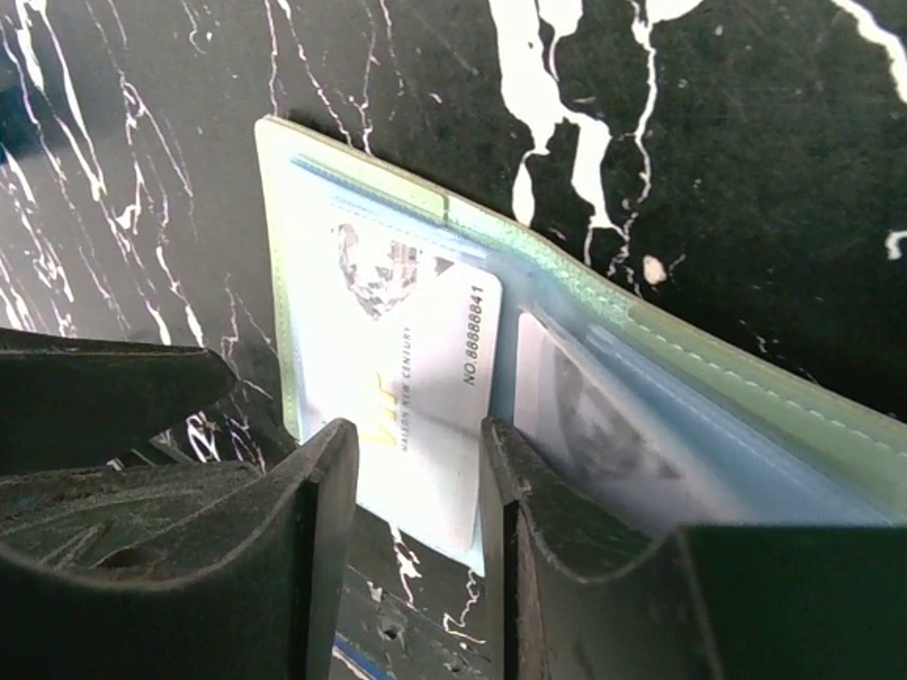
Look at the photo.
how far forward must the claw go to be level with the thin credit card @ <395, 307>
0.026 meters.
Does the extended centerline of the gripper come within 0.03 meters of the thin credit card @ <395, 307>?
a) No
b) Yes
b) Yes
